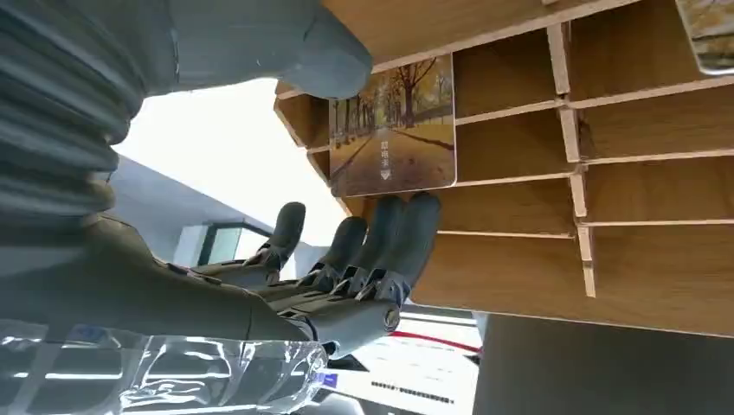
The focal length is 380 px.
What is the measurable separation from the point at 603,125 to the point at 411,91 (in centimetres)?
6.4

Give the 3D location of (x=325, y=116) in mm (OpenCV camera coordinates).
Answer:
(-18, -42, 165)

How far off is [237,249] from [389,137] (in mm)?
4408

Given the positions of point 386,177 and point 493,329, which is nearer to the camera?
point 386,177

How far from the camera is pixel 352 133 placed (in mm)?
149

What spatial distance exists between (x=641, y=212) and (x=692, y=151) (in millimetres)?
30

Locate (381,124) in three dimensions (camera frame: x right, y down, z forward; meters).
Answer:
(0.005, -0.032, 0.141)

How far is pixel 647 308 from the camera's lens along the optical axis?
0.161 metres

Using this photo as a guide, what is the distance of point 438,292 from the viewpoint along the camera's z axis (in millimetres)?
210

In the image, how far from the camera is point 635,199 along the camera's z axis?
0.436 ft

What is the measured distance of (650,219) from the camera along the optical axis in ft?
0.418

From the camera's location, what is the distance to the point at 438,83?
0.128 meters

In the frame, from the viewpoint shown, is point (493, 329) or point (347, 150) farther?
point (493, 329)

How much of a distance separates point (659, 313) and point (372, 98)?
0.152 metres

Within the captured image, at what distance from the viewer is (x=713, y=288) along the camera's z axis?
0.506 ft

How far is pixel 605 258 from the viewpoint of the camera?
0.177m

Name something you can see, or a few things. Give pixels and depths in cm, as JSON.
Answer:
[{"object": "card", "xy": [393, 125], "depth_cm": 13.8}]
